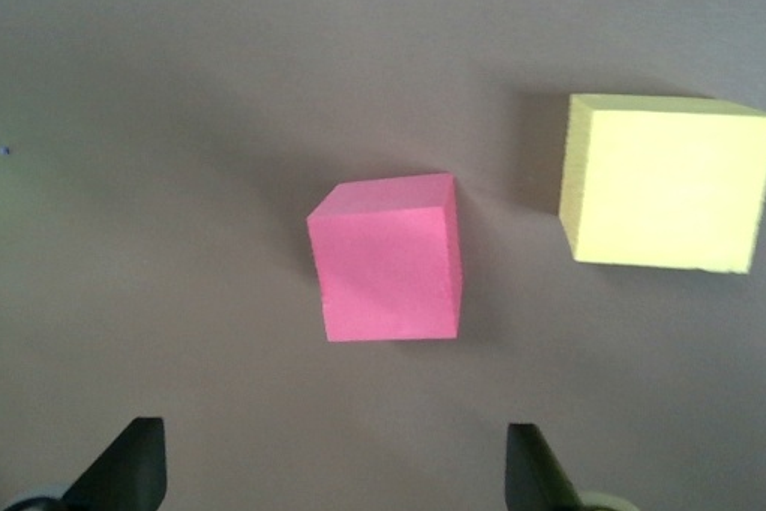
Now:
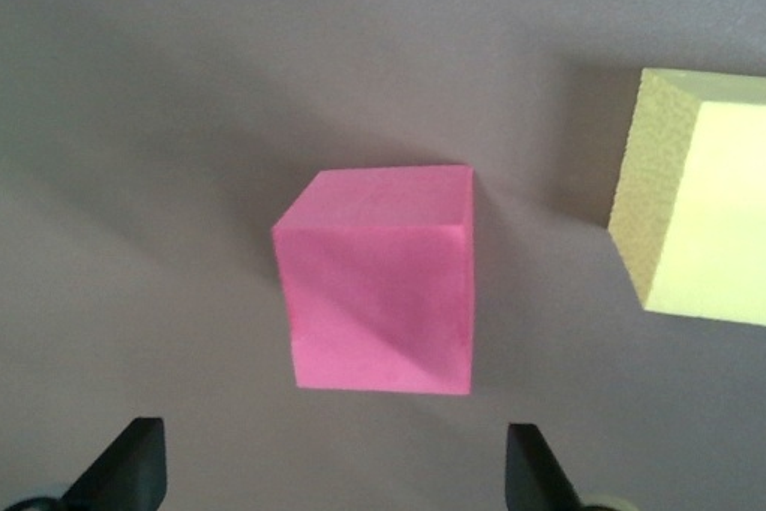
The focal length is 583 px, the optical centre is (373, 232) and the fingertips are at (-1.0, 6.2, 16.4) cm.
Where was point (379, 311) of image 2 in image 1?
[387, 277]
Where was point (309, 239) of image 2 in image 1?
[333, 225]
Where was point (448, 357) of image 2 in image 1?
[440, 309]
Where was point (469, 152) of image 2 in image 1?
[450, 163]
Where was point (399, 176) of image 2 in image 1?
[398, 182]
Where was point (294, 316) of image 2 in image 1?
[324, 285]
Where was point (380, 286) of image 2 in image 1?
[386, 258]
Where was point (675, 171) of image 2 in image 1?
[584, 159]
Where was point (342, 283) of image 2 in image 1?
[359, 257]
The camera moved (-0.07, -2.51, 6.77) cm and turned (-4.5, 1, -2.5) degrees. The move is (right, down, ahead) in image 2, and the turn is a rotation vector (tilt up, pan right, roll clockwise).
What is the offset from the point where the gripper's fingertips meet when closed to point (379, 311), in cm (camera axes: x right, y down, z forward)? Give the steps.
Match in image 1: (387, 277)
Lens distortion: small
Without the rotation = (387, 277) rotated by (4.5, -1, 2.5) degrees = (376, 231)
Disparity in y = 231 - 311 = -80 px
Pixels from centre = 231 - 232 = -1 px
Depth = (focal length * move down - pixels from centre * move ahead) / disparity = (583 * (-2.51) - (-1) * 6.77) / (-80) = (-1463.33 - (-6.77)) / (-80) = -1456.56 / (-80) = 18.2 cm
Right of the camera = (x - centre x) * depth / focal length = (379 - 373) * 18.2 / 583 = 0.2 cm
Down from the camera = (y - centre y) * depth / focal length = (311 - 232) * 18.2 / 583 = 2.5 cm
From the fingertips = (right, down, depth) - fingertips = (0.2, 2.5, 18.2) - (-1.0, 6.2, 16.4) = (1.2, -3.7, 1.8) cm
Would the fingertips close on that exact spot? no
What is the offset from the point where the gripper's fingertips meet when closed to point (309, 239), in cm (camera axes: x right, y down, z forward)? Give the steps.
Match in image 1: (333, 225)
Lens distortion: small
Without the rotation = (333, 225) rotated by (4.5, -1, 2.5) degrees = (324, 177)
Disparity in y = 177 - 239 = -62 px
Pixels from centre = 177 - 232 = -55 px
Depth = (focal length * move down - pixels from centre * move ahead) / disparity = (583 * (-2.51) - (-55) * 6.77) / (-62) = (-1463.33 - (-372.35)) / (-62) = -1090.98 / (-62) = 17.6 cm
Right of the camera = (x - centre x) * depth / focal length = (309 - 373) * 17.6 / 583 = -1.9 cm
Down from the camera = (y - centre y) * depth / focal length = (239 - 232) * 17.6 / 583 = 0.2 cm
From the fingertips = (right, down, depth) - fingertips = (-1.9, 0.2, 17.6) - (-1.0, 6.2, 16.4) = (-0.9, -6.0, 1.2) cm
Would the fingertips close on that exact spot? no
